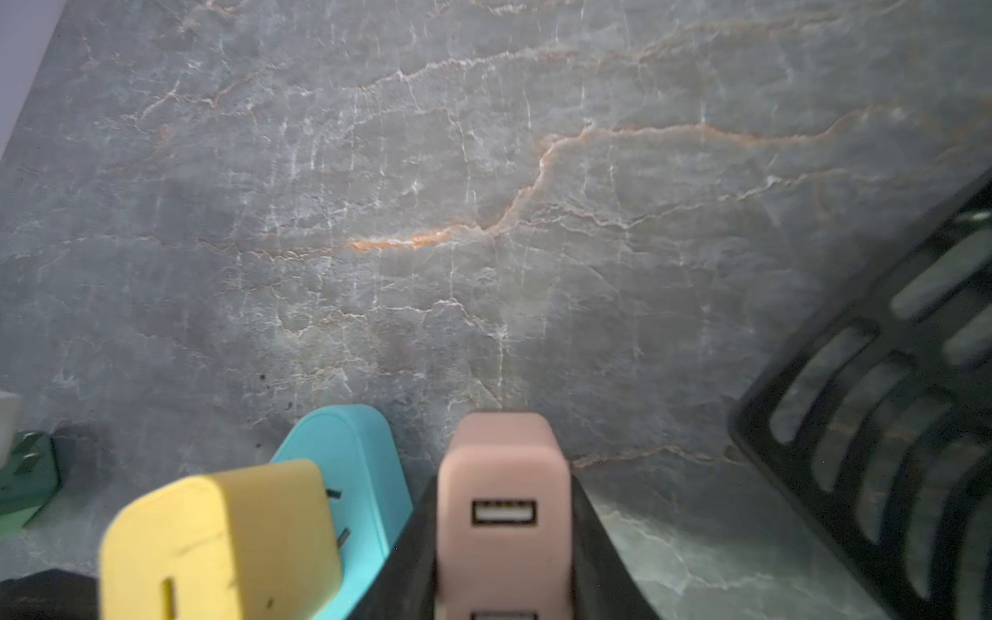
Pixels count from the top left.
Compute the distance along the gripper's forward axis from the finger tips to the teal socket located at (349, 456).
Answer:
2.0 cm.
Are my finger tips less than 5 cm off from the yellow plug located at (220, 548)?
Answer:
No.
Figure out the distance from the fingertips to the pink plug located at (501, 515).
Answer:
3.0 cm.
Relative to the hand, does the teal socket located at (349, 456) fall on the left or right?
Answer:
Left.
